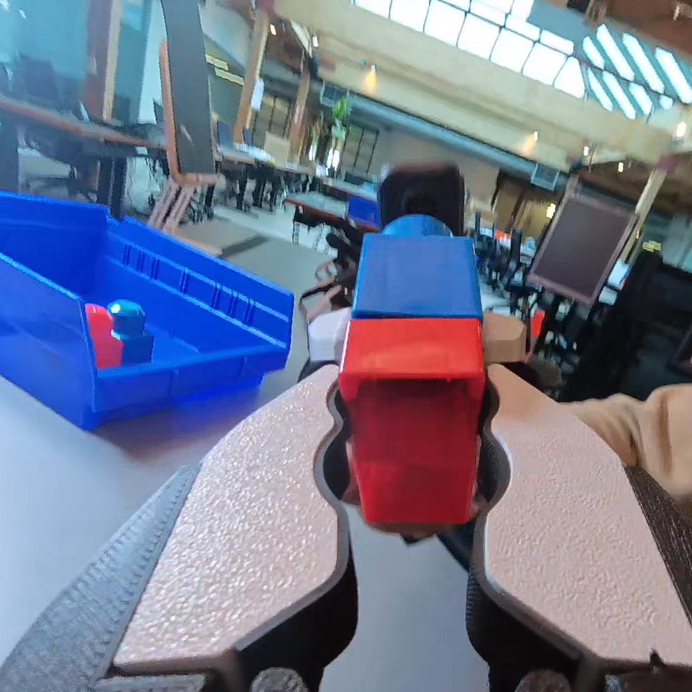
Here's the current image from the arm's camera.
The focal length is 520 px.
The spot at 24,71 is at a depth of 14.0 ft.
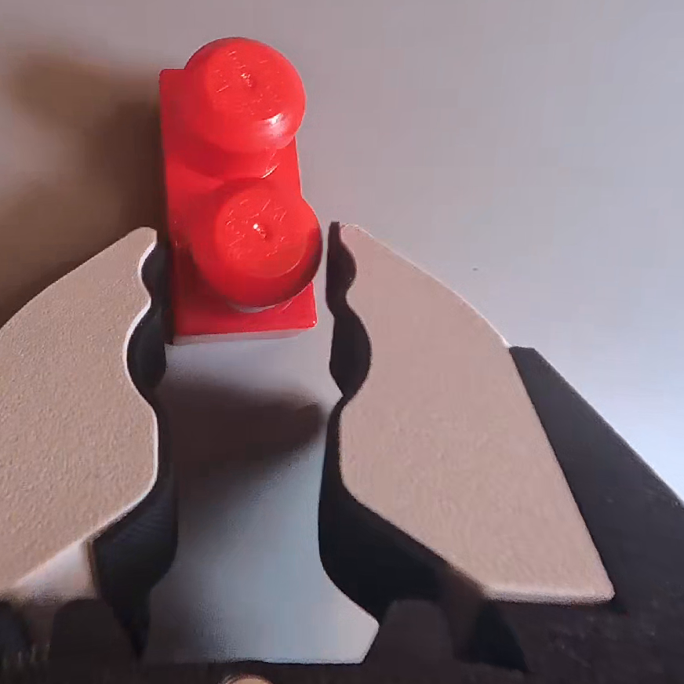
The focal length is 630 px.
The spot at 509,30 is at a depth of 0.6 ft.
